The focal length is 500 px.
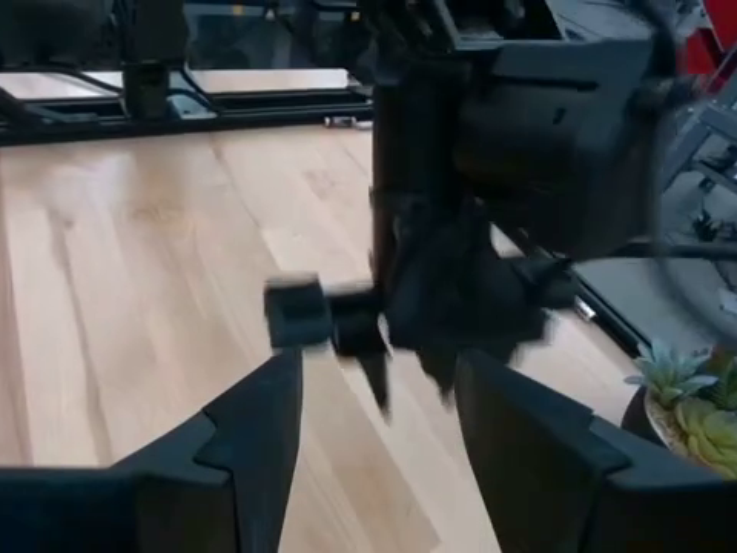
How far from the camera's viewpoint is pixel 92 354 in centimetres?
38.1

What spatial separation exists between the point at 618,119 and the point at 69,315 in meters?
0.416

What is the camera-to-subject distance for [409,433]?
403mm

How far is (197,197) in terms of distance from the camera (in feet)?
1.816

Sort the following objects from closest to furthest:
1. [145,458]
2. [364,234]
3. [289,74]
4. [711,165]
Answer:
[145,458], [364,234], [289,74], [711,165]

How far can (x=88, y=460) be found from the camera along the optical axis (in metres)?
0.323

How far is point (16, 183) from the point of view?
496 mm

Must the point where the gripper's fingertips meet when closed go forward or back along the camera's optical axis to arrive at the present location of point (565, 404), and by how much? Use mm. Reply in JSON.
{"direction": "back", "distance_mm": 29}

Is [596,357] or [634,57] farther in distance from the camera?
[596,357]

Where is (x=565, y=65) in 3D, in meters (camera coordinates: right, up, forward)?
(0.070, 0.075, 0.181)

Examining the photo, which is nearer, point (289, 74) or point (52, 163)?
point (52, 163)

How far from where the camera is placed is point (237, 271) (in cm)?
48.6

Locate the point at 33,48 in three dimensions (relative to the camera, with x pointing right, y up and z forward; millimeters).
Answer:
(-1687, 1147, 2359)

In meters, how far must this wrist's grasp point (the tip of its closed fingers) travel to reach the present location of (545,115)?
0.120

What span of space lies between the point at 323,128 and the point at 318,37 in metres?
1.955

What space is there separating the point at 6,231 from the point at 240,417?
1.655 ft

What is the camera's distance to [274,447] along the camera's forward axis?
75 millimetres

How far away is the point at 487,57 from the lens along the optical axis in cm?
19.6

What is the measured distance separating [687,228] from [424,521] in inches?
110.86

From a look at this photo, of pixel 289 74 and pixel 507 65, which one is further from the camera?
pixel 289 74

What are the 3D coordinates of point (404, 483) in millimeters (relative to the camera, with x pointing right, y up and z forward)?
(26, -155, 372)

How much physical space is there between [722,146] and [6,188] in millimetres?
3153

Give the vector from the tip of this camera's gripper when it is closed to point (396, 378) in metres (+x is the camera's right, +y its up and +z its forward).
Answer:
(0.021, -0.071, 0.330)

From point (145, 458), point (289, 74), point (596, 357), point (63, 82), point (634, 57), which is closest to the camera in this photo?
point (145, 458)

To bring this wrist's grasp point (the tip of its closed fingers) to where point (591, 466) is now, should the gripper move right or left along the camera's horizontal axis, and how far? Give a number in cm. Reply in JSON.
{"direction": "right", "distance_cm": 2.4}

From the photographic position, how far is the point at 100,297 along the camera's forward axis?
42.1 cm
